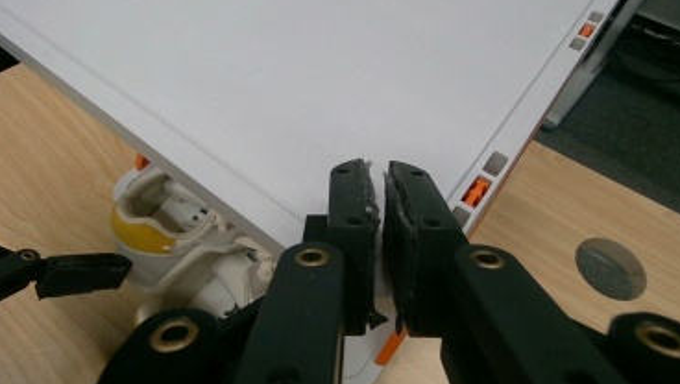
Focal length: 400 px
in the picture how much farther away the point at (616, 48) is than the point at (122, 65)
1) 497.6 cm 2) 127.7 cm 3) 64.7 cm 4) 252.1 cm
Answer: 2)
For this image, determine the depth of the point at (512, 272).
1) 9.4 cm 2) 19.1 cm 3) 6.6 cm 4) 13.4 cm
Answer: 3)
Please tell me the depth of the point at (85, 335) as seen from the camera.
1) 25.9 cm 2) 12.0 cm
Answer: 1)
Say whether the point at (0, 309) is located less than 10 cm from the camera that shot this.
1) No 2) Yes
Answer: 1)
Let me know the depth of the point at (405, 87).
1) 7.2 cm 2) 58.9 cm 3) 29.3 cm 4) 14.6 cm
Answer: 4)
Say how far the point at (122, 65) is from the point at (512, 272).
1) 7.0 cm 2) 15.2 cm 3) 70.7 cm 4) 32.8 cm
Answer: 2)
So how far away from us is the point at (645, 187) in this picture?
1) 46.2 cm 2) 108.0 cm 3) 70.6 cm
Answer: 2)
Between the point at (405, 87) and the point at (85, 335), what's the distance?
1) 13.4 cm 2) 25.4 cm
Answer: 2)
